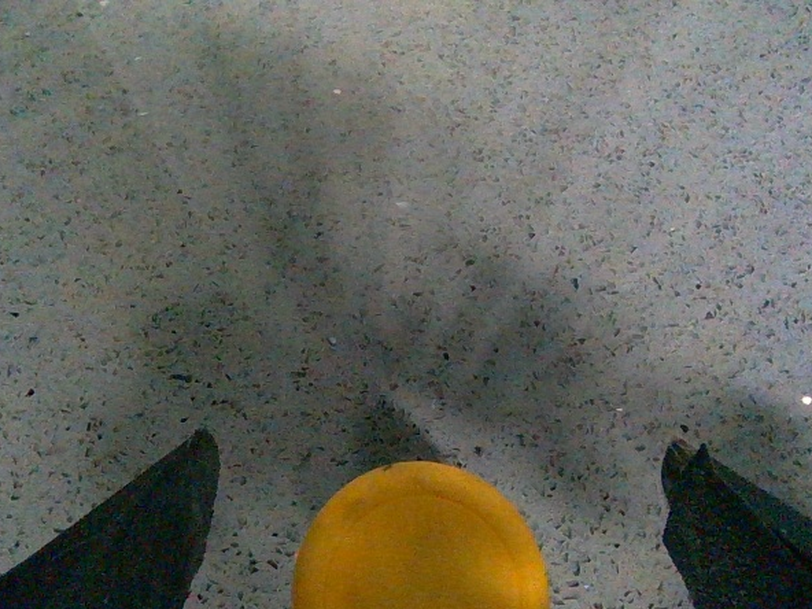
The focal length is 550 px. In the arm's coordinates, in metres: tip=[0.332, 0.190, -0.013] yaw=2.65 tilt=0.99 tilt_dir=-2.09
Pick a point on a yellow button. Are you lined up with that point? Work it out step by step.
Yellow button: at (421, 564)
Going straight down, the gripper lands at: (406, 501)
Offset right in the picture ~ -0.004 m
Offset up in the picture ~ -0.020 m
Picture right, in the arm's axes = (cos(yaw), sin(yaw)) = (cos(2.65), sin(2.65)) = (-0.882, 0.472)
Picture up, in the arm's axes = (-sin(yaw), cos(yaw)) = (-0.472, -0.882)
Move = offset right * picture right + offset up * picture up = -0.004 * (-0.882, 0.472) + (-0.020) * (-0.472, -0.882) = (0.013, 0.016) m
New position = tip + move = (0.332, 0.190) + (0.013, 0.016) = (0.345, 0.206) m
Length of the move = sqrt(0.013**2 + 0.016**2) = 0.021 m
Lined up (within 0.02 m)? 0.021 >= 0.02, so no
